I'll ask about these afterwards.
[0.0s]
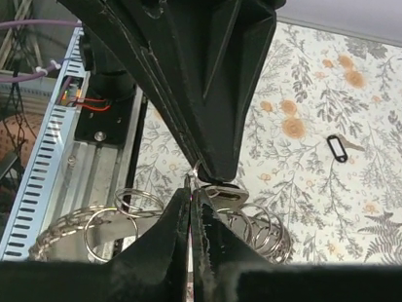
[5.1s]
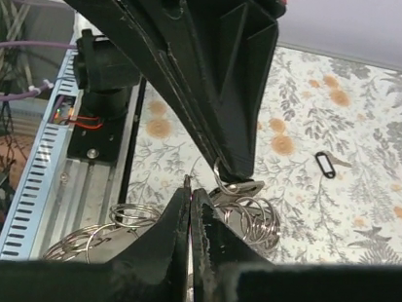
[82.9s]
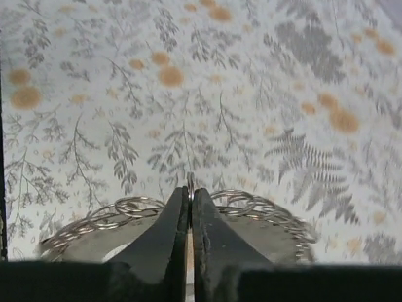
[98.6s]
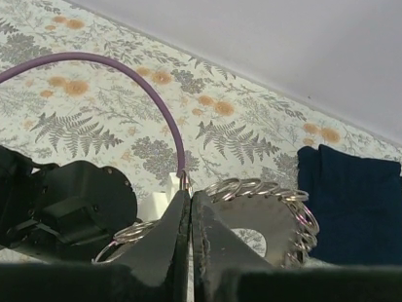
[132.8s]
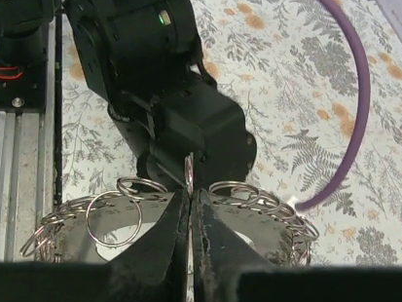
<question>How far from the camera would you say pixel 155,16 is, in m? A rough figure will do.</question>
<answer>0.24</answer>
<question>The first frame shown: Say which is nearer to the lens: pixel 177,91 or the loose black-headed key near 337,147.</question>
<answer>pixel 177,91</answer>
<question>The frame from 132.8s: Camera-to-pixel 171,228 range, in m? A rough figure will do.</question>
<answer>0.10</answer>
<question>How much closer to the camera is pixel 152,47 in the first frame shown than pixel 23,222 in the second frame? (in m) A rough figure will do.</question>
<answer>0.32</answer>
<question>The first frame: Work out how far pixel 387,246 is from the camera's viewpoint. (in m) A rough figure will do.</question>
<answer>0.53</answer>
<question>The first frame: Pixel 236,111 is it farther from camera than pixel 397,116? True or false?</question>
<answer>False</answer>
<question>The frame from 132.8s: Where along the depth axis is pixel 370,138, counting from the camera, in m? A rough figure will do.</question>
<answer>0.65</answer>
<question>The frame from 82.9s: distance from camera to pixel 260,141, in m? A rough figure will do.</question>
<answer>0.52</answer>
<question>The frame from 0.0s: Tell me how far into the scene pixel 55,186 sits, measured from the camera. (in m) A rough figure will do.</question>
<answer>0.48</answer>
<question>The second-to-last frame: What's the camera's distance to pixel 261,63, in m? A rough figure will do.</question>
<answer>0.82</answer>
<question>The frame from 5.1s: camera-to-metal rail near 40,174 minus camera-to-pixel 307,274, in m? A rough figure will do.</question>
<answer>0.47</answer>
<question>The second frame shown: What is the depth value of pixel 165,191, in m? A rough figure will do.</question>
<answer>0.53</answer>
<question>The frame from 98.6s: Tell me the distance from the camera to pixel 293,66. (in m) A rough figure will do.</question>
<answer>0.79</answer>
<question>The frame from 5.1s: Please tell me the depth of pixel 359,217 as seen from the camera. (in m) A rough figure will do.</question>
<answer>0.58</answer>
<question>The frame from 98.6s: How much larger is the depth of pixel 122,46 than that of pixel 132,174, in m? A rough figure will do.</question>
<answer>0.21</answer>
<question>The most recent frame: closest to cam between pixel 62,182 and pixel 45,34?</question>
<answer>pixel 62,182</answer>
